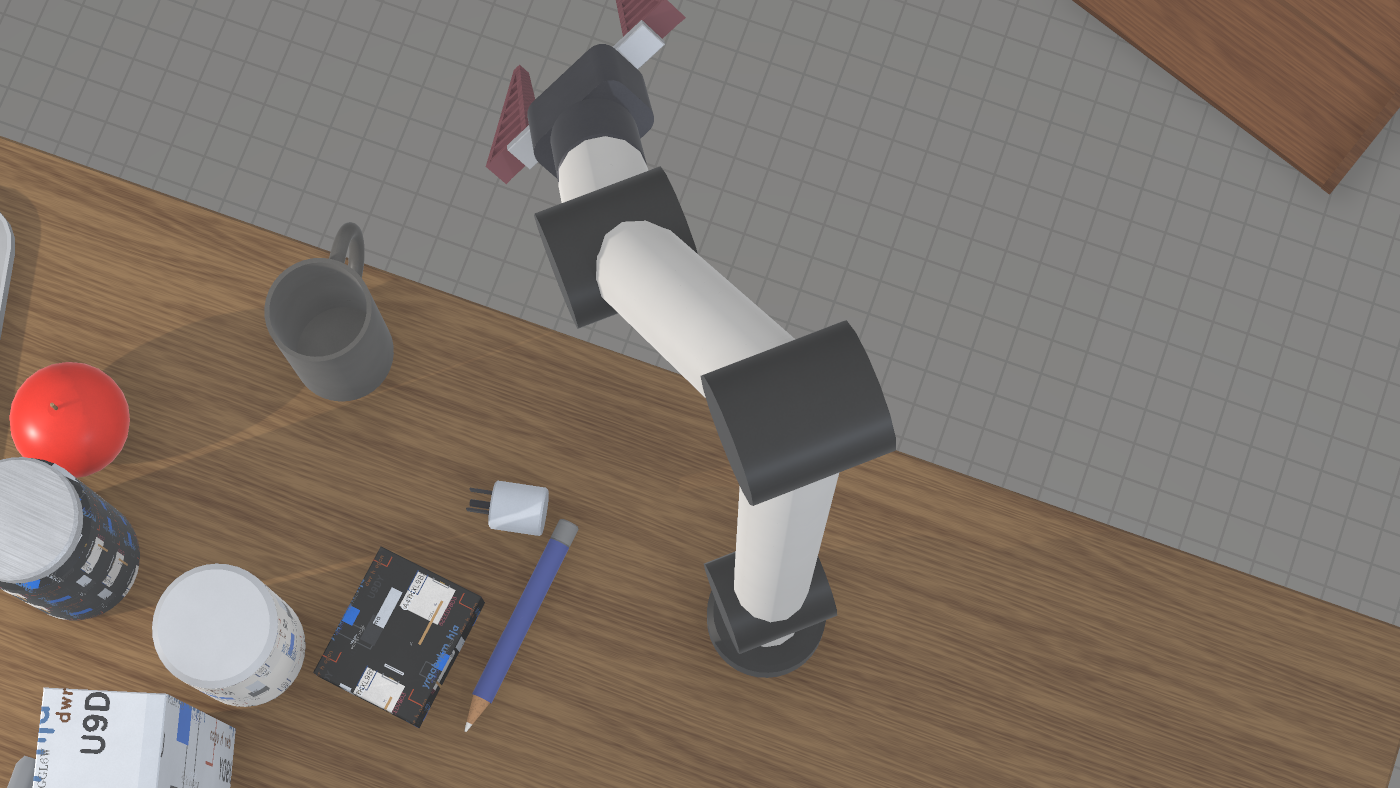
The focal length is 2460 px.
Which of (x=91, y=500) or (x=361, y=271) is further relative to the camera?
(x=361, y=271)

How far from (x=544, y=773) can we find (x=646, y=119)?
49.5 cm

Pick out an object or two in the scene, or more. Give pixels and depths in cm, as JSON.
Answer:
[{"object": "can", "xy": [228, 635], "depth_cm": 144.2}, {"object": "marker", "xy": [521, 619], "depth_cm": 154.1}]

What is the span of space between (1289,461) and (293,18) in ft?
3.585

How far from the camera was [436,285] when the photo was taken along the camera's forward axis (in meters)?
2.445

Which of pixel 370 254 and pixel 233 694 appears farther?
pixel 370 254

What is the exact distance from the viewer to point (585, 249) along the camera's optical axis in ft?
3.571

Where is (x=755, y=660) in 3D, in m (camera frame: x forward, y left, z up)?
(1.513, -0.034, -0.164)

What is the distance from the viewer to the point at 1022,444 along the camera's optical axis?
2406 millimetres

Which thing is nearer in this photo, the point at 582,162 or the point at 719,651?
the point at 582,162

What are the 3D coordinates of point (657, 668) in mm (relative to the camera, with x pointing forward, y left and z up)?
(1547, 27, -173)

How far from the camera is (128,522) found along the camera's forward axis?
5.108ft

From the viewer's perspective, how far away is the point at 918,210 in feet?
8.073

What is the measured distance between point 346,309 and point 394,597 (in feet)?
0.649

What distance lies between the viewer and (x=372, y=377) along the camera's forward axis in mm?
1563

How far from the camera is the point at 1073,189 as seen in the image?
2465 millimetres

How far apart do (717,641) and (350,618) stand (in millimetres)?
228

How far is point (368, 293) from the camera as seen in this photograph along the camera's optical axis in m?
1.492
